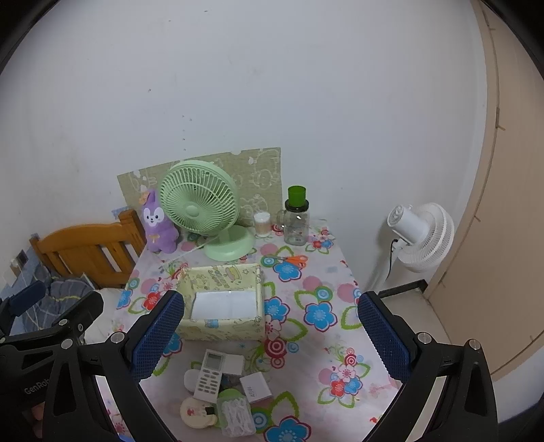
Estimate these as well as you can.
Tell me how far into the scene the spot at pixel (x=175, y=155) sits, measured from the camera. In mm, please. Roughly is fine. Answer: 598
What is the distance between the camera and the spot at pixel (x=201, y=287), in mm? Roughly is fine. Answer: 515
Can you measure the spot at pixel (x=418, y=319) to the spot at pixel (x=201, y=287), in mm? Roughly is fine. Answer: 1384
